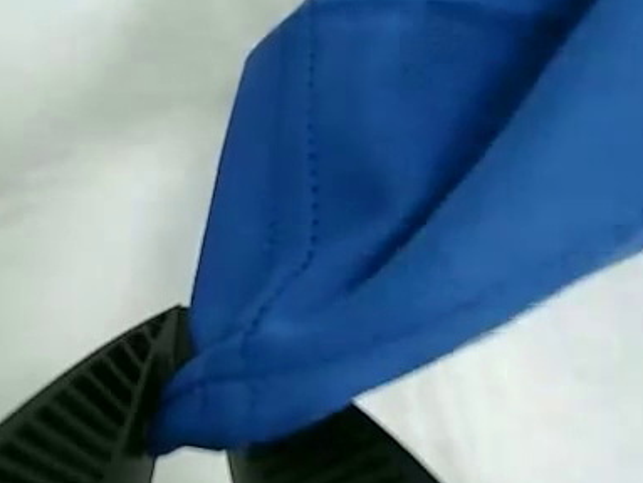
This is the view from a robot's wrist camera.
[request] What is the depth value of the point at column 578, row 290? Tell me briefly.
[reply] Its depth is about 7.3in.
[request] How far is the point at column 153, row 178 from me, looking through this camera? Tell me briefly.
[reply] Its depth is about 7.1in.
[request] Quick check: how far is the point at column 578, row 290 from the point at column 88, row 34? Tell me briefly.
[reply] It's about 5.1in.
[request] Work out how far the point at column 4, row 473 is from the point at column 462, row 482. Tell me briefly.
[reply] approx 5.5in
